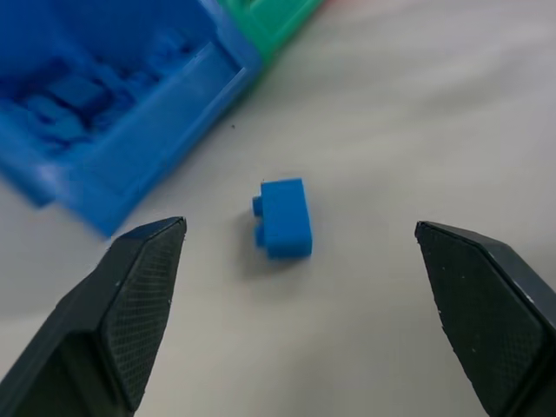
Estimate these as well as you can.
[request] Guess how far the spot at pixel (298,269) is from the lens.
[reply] 15.2 cm.
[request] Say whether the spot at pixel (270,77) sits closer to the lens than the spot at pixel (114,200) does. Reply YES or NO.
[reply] NO.
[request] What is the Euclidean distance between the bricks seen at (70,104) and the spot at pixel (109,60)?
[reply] 4.2 cm.
